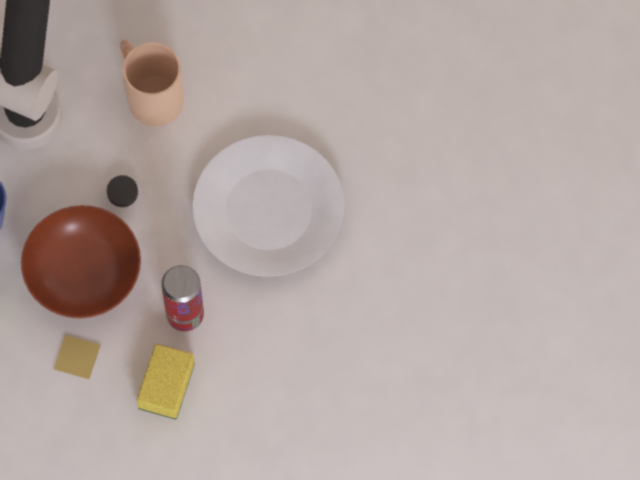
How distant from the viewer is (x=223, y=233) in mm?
3760

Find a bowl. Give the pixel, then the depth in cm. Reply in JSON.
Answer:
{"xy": [80, 261], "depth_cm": 375.0}

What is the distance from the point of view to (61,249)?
3755mm

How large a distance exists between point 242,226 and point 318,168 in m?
0.136

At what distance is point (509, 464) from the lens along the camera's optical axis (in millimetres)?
3655

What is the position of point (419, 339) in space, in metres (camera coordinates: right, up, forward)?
(0.138, -0.138, 3.717)

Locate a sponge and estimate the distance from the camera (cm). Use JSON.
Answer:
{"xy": [165, 381], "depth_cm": 365.2}

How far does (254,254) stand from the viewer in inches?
147.65

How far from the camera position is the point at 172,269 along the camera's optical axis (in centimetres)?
360.9

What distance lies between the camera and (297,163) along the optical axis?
3.795 m

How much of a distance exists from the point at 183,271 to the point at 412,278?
13.50 inches

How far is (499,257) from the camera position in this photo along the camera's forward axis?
147.99 inches

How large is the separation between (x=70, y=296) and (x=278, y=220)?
1.018 feet

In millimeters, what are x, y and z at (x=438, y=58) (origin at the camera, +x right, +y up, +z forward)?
(171, 262, 3864)

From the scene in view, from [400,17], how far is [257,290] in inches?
18.35

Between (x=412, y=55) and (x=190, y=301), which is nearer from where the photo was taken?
(x=190, y=301)

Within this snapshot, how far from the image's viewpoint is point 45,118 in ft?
12.439
